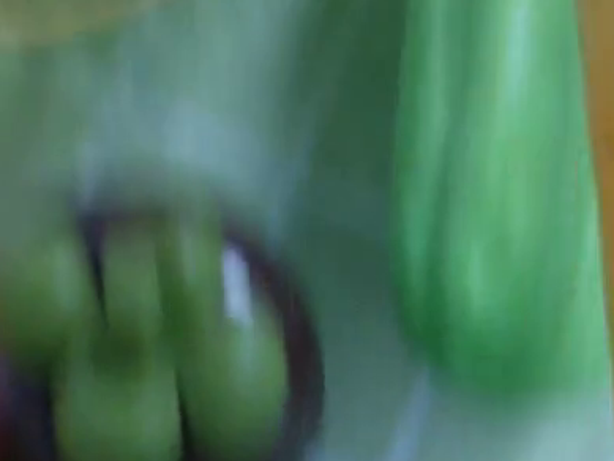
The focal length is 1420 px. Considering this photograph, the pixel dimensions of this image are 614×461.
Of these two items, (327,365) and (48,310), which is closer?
(48,310)

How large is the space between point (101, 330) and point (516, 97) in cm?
7.9

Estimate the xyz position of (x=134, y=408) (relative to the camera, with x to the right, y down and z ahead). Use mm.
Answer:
(-26, 27, 217)

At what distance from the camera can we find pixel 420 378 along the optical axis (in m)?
0.271

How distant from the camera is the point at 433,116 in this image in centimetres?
24.3

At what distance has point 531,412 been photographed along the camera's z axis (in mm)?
268

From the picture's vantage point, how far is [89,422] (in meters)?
0.216

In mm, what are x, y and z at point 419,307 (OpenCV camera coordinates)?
(19, 13, 238)

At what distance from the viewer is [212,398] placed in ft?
0.724

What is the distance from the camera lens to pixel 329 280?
0.276 meters

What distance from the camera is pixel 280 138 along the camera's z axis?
28.4cm

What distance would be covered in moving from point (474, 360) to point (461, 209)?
2.5 centimetres

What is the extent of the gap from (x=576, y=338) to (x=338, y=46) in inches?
3.28

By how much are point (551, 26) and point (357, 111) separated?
52 mm

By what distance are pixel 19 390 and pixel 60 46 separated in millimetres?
94

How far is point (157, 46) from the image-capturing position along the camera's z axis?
289mm

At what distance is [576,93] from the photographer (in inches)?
9.49

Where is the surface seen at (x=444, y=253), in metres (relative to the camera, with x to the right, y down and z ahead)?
(0.023, 0.004, 0.235)

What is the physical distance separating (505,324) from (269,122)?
75mm
